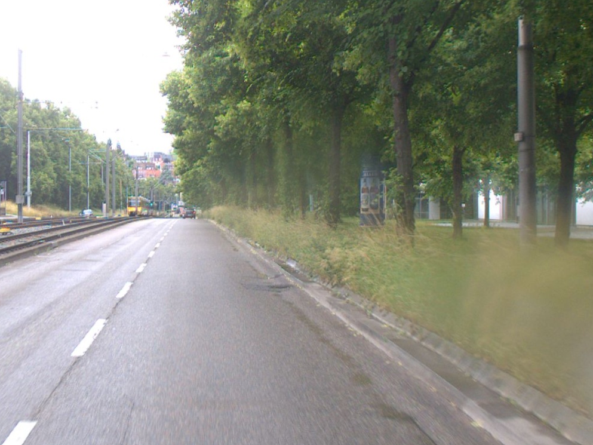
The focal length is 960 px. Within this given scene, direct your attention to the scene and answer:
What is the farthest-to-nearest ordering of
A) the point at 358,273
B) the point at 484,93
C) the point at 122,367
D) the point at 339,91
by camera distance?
the point at 484,93 → the point at 339,91 → the point at 358,273 → the point at 122,367

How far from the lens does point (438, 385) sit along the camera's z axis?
8424mm

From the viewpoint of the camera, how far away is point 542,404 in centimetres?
699

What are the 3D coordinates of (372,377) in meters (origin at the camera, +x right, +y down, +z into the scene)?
(0.71, 1.38, 9.14)

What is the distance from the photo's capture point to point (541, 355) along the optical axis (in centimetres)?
708

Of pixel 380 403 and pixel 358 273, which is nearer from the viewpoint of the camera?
pixel 380 403

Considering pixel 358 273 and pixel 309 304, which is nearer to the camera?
pixel 358 273

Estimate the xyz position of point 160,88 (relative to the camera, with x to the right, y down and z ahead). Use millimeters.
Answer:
(-6471, -6123, 45516)

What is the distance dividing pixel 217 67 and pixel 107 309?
52.6ft

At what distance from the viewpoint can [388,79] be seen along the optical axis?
20408 millimetres

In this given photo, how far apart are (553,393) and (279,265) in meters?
16.7

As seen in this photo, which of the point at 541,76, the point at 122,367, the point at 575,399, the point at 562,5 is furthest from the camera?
the point at 541,76

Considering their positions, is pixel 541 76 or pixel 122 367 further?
pixel 541 76

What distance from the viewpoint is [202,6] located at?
18434 millimetres

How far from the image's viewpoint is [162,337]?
1110 cm

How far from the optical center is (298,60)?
29.0m

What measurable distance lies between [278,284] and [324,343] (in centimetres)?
822

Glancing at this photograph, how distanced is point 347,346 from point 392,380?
7.07 ft

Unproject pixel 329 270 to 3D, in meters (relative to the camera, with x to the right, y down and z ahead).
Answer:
(0.55, 0.75, 15.96)

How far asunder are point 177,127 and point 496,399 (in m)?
49.7

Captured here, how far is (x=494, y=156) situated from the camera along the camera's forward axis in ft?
133

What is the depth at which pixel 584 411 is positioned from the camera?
255 inches

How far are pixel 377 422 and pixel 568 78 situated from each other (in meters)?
18.0
